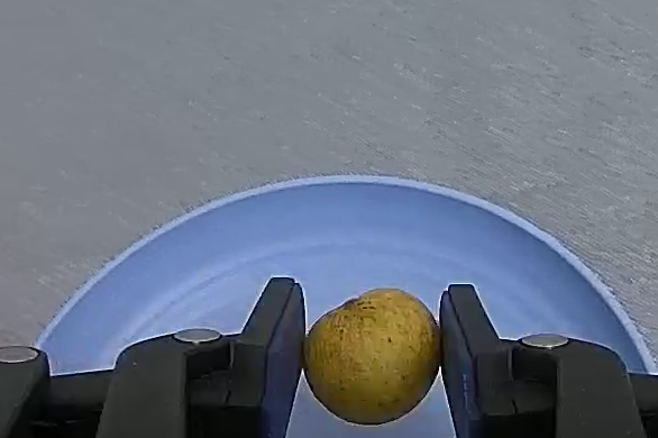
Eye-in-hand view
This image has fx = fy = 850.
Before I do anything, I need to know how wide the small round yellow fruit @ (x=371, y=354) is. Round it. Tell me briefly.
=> Approximately 2 cm.
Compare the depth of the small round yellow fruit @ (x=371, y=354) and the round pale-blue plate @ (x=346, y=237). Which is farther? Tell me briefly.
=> Looks like the round pale-blue plate.
